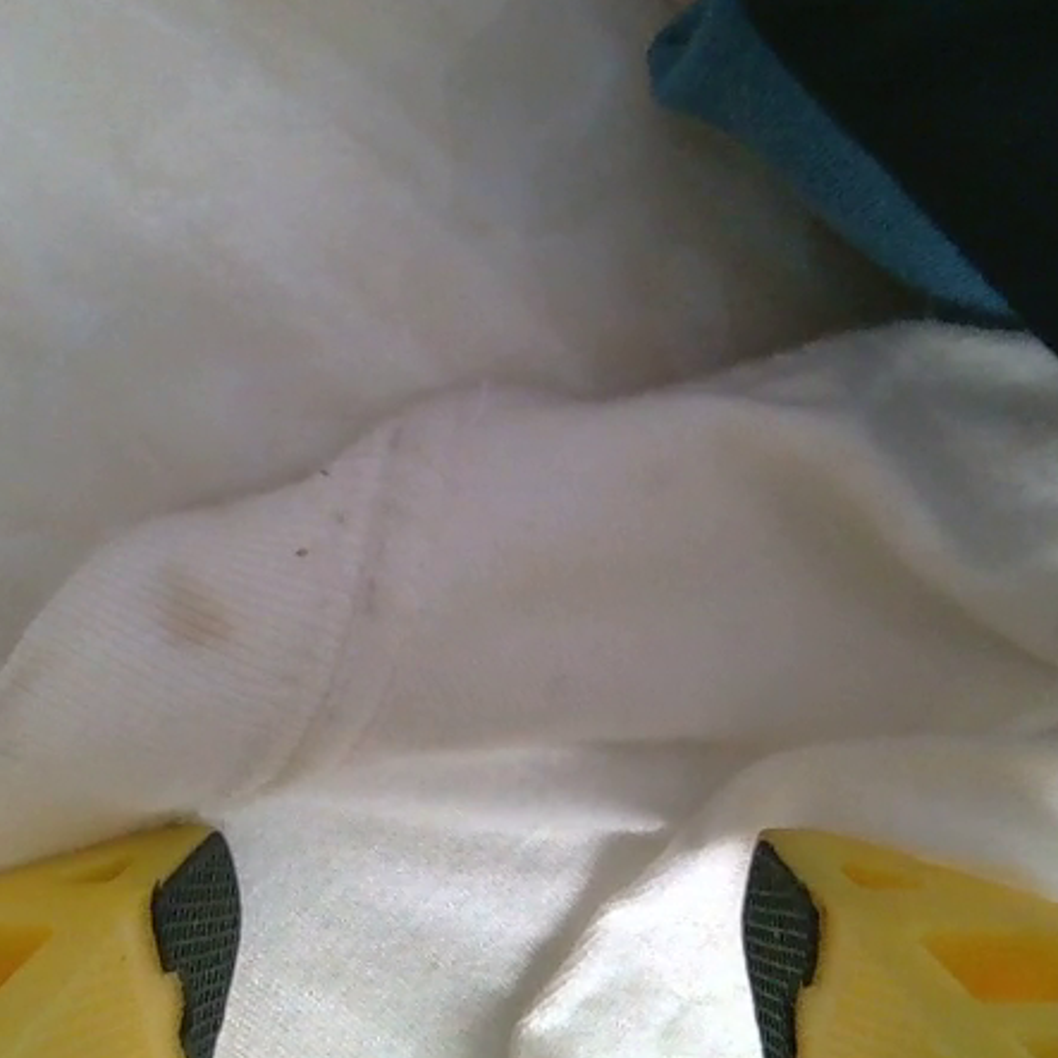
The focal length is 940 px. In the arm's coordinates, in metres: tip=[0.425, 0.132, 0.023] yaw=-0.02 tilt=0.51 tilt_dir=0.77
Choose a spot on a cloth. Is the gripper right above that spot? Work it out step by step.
Cloth: at (495, 681)
Where the gripper would land: (453, 835)
Gap right in the picture ~ 0.002 m
Gap up in the picture ~ 0.018 m
Picture right, in the arm's axes = (cos(yaw), sin(yaw)) = (cos(-0.02), sin(-0.02)) = (1.000, -0.020)
Picture up, in the arm's axes = (-sin(yaw), cos(yaw)) = (0.020, 1.000)
Move = gap right * picture right + gap up * picture up = 0.002 * (1.000, -0.020) + 0.018 * (0.020, 1.000) = (0.002, 0.018) m
New position = tip + move = (0.425, 0.132) + (0.002, 0.018) = (0.427, 0.150) m
Length of the move = sqrt(0.002**2 + 0.018**2) = 0.018 m
Lined up (within 0.02 m)? 0.018 < 0.02, so yes
